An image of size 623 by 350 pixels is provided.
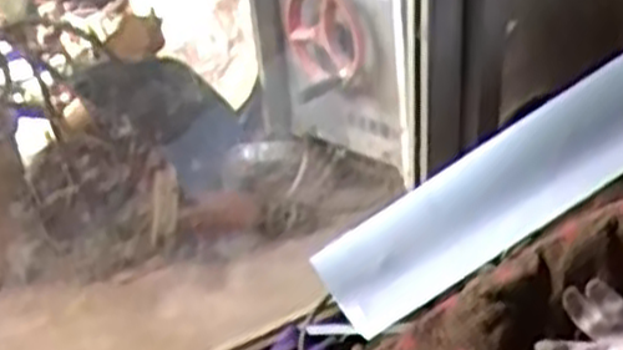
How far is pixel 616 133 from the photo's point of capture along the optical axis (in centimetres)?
108.0

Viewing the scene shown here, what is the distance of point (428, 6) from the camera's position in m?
1.129

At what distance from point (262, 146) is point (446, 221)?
2.198 feet

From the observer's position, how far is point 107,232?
1.080 m

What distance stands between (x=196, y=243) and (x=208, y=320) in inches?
14.37

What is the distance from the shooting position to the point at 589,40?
142.5 centimetres

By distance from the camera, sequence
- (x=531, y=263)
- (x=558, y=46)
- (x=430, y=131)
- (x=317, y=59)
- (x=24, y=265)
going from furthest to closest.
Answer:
1. (x=317, y=59)
2. (x=558, y=46)
3. (x=430, y=131)
4. (x=24, y=265)
5. (x=531, y=263)

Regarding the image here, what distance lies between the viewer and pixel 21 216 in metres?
0.997

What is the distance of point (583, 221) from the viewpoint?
3.238 ft

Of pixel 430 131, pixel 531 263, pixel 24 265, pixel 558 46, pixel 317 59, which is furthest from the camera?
pixel 317 59

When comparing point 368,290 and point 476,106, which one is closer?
point 368,290

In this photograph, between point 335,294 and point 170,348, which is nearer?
point 335,294

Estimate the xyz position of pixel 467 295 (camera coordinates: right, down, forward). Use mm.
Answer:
(161, 125, 953)

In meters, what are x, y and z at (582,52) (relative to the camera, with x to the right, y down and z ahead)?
(0.418, -0.189, 1.413)

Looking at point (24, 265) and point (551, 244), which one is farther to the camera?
point (24, 265)

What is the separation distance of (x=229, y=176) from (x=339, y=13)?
1.514 ft

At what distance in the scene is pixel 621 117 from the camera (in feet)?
3.572

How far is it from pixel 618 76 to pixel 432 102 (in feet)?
0.763

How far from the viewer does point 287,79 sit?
1.575 metres

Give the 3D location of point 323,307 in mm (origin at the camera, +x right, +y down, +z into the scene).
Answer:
(15, 161, 1136)

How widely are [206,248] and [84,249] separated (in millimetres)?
139

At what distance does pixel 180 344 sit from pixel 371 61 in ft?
1.738

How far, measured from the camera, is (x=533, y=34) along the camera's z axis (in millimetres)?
1310
